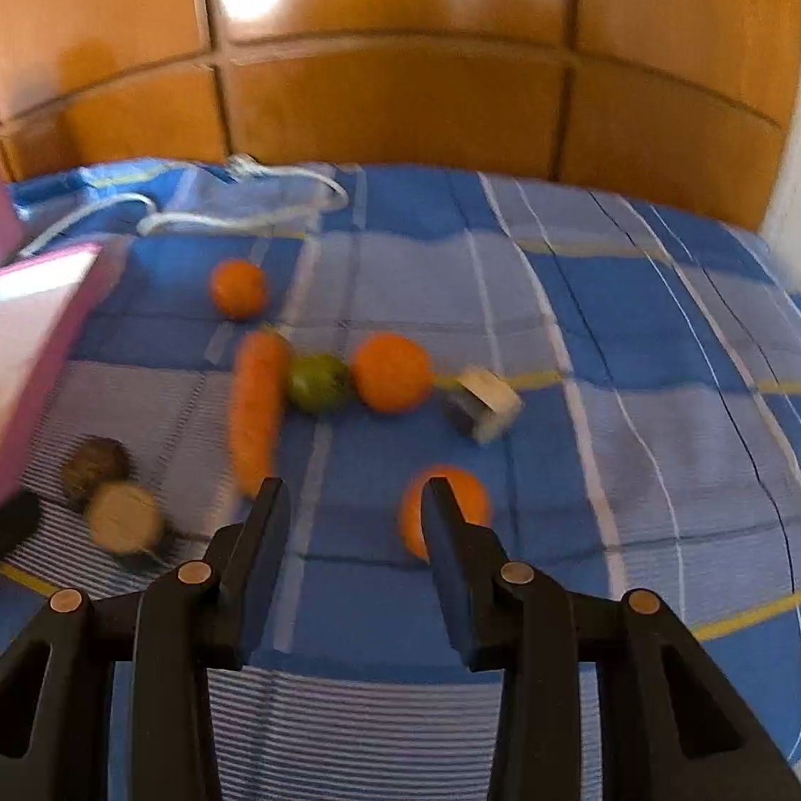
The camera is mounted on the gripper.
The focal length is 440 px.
Verify: width of the green tomato at (x=318, y=377) > 20 millimeters? (Y/N)
Y

teleop here, will the orange at (x=389, y=364) fit between the pads at 90 millimeters open? (Y/N)
Y

How far back from the lens is the green tomato at (x=318, y=377)?
213 millimeters

how wide the carrot at (x=262, y=354) is?
26 millimeters

